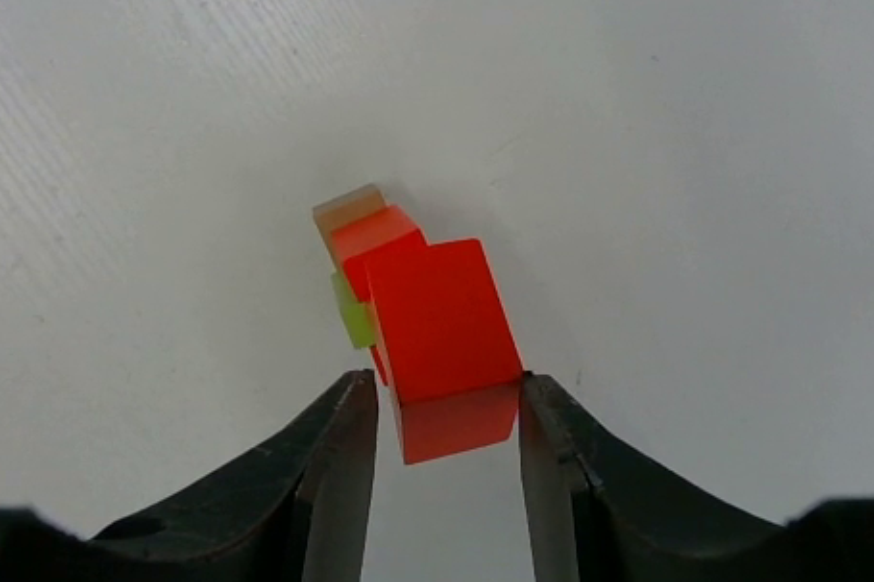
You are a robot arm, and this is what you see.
**Give me the depth of the top red block seen at [442, 314].
[A] 6.9 cm
[B] 15.1 cm
[C] 71.9 cm
[D] 33.0 cm**
B

